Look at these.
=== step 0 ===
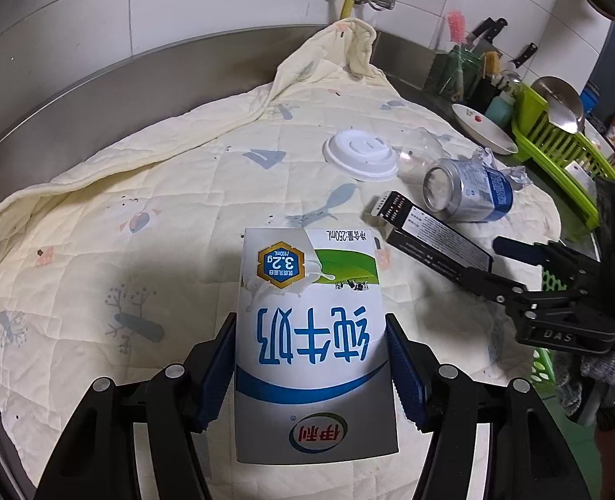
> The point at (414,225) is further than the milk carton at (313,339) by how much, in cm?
12.9cm.
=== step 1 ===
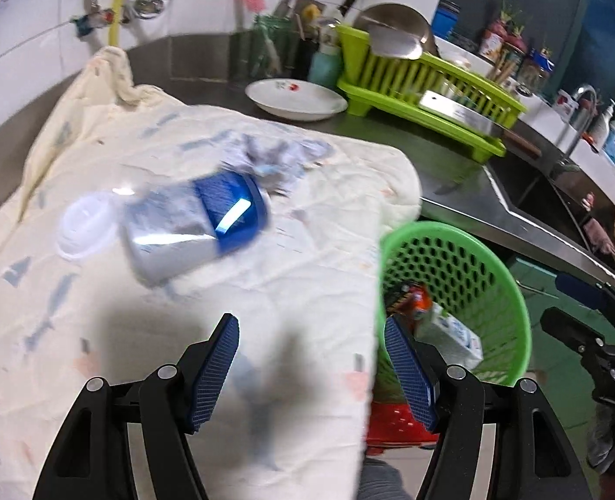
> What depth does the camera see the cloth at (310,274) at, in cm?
23.1cm.
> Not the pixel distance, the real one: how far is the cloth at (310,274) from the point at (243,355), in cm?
9.0cm.
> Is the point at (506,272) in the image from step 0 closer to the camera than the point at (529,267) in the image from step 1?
Yes.
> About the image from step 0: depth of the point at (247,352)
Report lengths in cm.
9.7cm.
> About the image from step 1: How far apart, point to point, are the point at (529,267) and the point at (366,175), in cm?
39.7cm.
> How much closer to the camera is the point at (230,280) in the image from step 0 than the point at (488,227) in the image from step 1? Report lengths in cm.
16.7cm.
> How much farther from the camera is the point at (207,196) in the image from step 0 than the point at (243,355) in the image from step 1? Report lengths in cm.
5.8cm.
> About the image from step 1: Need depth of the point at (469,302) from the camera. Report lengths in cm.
40.1cm.
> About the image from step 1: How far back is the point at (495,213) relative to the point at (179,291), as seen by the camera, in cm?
18.3cm.
